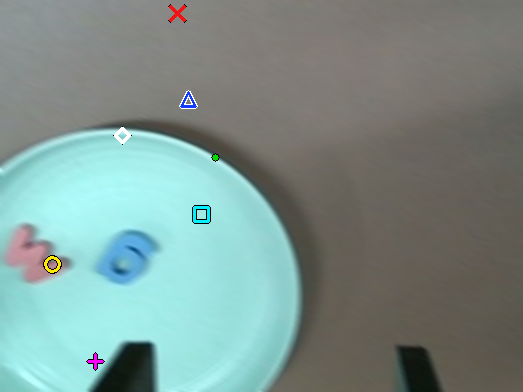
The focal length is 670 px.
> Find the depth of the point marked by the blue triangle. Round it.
I'd estimate 38 centimeters.
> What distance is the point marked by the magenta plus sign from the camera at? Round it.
About 43 centimeters from the camera.
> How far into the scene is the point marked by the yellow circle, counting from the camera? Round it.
Roughly 40 centimeters.
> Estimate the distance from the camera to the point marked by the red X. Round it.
Somewhere near 37 centimeters.
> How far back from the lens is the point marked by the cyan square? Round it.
Depth: 40 centimeters.
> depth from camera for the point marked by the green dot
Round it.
Approximately 36 centimeters.
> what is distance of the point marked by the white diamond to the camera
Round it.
37 centimeters.
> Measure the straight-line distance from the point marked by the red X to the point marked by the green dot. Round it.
roughly 8 centimeters
